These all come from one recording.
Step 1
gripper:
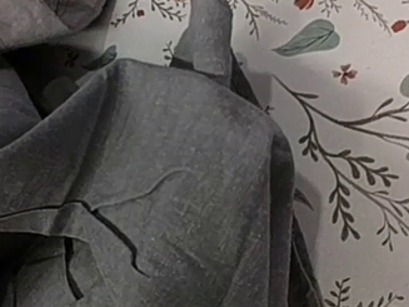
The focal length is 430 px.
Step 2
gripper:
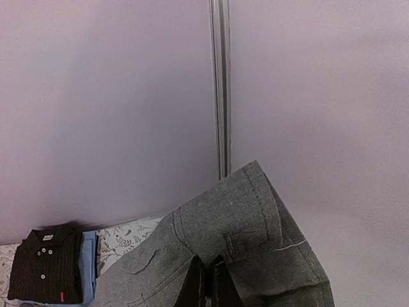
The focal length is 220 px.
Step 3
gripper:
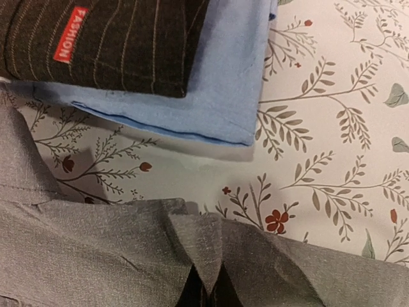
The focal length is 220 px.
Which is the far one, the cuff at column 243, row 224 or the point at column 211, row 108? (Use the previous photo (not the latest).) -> the point at column 211, row 108
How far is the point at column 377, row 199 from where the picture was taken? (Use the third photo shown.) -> 10 centimetres
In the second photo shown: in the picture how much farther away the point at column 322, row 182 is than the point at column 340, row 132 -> 4 centimetres
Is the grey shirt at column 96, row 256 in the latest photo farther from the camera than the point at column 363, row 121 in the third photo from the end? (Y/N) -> N
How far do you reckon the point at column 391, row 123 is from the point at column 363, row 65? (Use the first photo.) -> 3 centimetres
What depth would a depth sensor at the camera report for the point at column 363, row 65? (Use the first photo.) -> 19 centimetres
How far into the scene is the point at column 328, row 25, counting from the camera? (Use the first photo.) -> 20 centimetres
